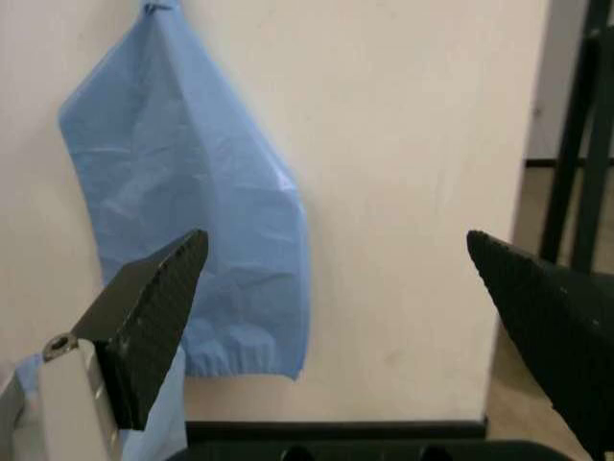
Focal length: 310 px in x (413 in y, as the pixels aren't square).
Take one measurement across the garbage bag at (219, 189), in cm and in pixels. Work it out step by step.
True size ≈ 31.8 cm
Edges: (92, 226), (288, 170)
Apparent size = sqrt((288 - 92)^2 + (226 - 170)^2) = 204 px
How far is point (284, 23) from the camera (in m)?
0.416
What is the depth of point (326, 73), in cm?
43.1
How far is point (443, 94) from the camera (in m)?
0.436
